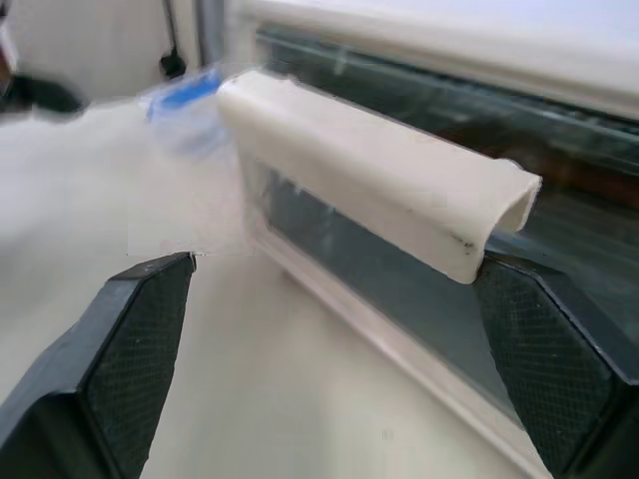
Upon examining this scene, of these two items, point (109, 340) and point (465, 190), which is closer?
point (109, 340)

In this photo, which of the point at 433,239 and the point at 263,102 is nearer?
the point at 433,239

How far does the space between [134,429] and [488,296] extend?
76 mm

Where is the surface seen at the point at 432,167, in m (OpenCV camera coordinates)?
(0.030, -0.018, 0.098)

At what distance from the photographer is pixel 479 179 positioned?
94 mm

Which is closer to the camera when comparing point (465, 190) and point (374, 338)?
point (465, 190)

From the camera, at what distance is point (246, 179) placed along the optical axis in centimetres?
26.1

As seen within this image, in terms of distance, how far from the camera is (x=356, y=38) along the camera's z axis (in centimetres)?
15.8

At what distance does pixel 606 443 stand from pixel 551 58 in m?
0.098

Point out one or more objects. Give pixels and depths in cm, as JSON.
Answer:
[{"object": "long rounded bar handle", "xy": [369, 179], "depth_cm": 10.3}]

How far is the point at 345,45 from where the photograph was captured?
166mm

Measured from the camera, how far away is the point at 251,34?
207 mm

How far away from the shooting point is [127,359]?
0.065m

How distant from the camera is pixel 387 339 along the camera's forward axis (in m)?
0.222

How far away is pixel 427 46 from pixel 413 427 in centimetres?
20.4

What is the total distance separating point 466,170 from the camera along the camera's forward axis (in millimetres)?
97

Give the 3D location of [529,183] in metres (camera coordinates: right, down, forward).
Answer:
(0.050, -0.013, 0.092)

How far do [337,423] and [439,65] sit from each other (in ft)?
0.661
